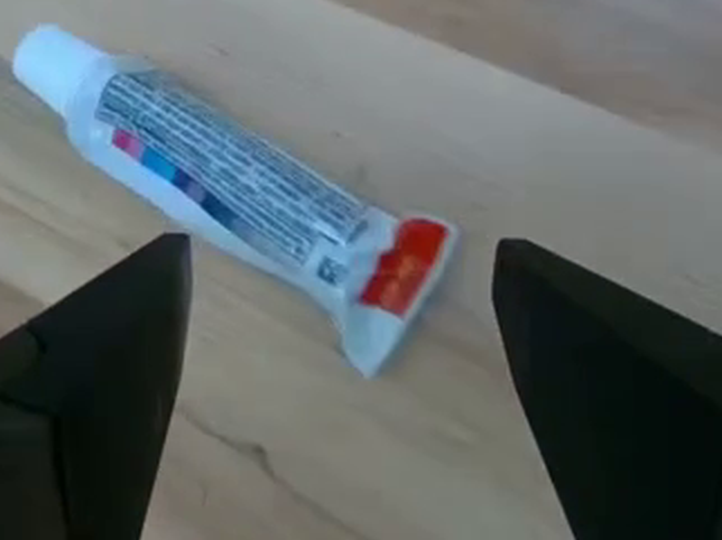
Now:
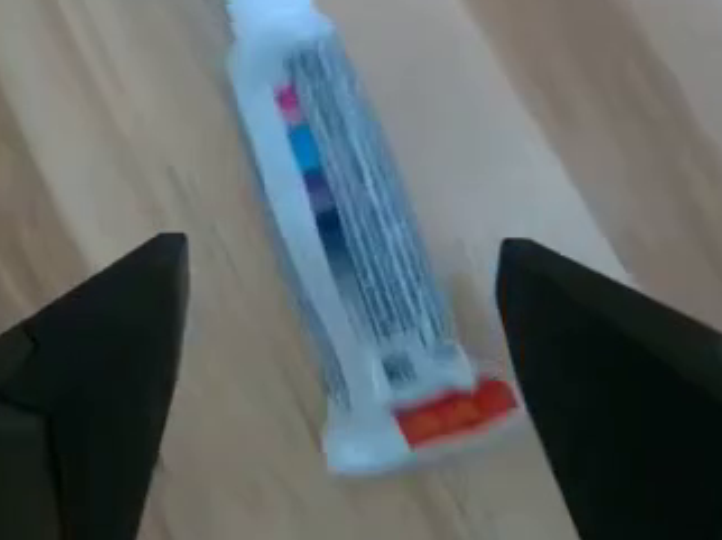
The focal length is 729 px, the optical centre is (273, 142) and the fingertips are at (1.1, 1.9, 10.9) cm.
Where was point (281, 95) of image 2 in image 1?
[115, 140]
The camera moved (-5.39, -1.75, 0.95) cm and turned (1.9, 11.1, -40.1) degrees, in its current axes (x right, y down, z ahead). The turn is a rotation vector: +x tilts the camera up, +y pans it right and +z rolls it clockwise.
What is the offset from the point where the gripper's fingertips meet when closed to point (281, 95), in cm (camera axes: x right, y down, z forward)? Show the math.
Match in image 1: (115, 140)
Lens distortion: small
With the camera's turn undone = (115, 140) rotated by (-1.9, -11.1, 40.1) degrees = (4, 6)
Shift in x = 4 - 281 = -277 px
Pixels from centre = 4 - 273 = -269 px
Depth = (focal length * move right - pixels from centre * move ahead) / shift = (729 * (-5.39) - (-269) * 0.95) / (-277) = (-3929.31 - (-255.55)) / (-277) = -3673.76 / (-277) = 13.3 cm
Right of the camera = (x - centre x) * depth / focal length = (281 - 273) * 13.3 / 729 = 0.1 cm
Down from the camera = (y - centre y) * depth / focal length = (95 - 142) * 13.3 / 729 = -0.9 cm
Offset = (right, down, depth) - fingertips = (0.1, -0.9, 13.3) - (1.1, 1.9, 10.9) = (-1.0, -2.8, 2.4) cm
Between the fingers? no
